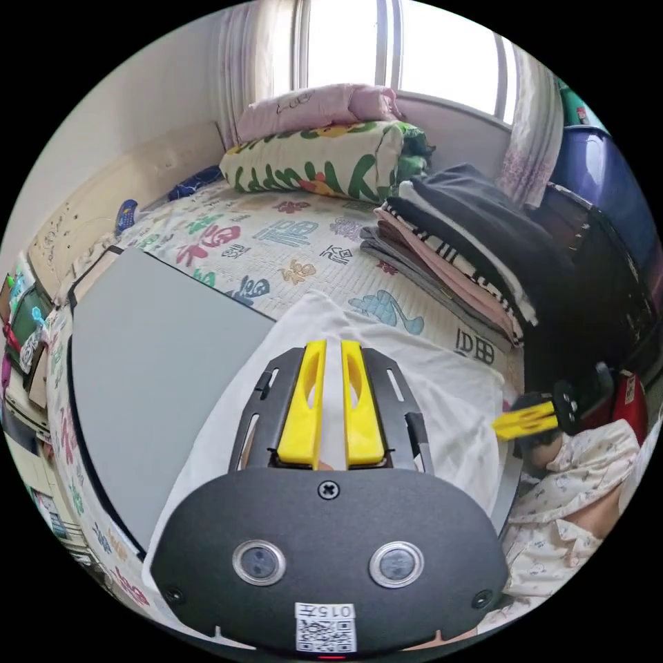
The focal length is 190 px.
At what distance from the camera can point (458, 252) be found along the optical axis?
34.4cm

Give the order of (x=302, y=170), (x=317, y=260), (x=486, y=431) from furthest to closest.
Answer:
(x=302, y=170), (x=317, y=260), (x=486, y=431)

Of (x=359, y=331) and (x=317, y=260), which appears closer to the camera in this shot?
(x=359, y=331)

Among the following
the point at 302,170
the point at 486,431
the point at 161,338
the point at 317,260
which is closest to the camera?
the point at 486,431

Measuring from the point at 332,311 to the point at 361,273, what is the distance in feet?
0.481

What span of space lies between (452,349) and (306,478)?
380 mm

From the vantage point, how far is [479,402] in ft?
0.902

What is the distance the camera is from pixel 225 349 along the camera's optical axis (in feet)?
1.010

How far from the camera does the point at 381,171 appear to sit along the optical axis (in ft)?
1.719

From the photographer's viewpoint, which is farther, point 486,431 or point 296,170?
point 296,170

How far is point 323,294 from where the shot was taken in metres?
0.391

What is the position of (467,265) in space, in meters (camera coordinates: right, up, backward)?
(0.281, 0.154, -0.335)

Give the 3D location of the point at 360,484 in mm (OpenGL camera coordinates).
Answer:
(8, -42, -47)

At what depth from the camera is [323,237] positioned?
1.740 feet

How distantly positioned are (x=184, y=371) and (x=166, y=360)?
65 mm

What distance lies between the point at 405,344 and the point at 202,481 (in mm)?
396

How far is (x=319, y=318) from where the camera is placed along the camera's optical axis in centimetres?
34.3

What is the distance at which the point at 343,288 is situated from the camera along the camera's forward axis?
411 millimetres

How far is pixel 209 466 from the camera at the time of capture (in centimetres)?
20.1

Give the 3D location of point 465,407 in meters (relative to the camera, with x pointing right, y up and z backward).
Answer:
(0.217, -0.113, -0.266)

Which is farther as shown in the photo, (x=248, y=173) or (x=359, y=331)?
(x=248, y=173)

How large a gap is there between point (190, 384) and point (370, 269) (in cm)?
45.0

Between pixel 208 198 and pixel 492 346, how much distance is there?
158.7 centimetres
